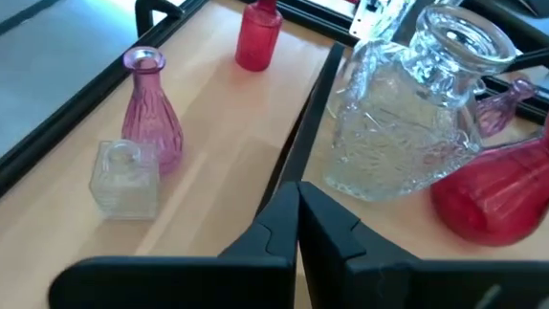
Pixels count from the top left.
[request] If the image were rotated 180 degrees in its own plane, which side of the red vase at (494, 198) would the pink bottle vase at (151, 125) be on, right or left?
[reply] Right.
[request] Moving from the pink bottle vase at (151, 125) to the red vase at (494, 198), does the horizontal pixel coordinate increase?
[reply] Yes.
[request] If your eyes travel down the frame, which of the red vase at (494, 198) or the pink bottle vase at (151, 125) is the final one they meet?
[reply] The red vase.
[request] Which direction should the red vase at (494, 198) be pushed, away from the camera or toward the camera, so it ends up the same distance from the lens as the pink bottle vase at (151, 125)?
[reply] Away from the camera.
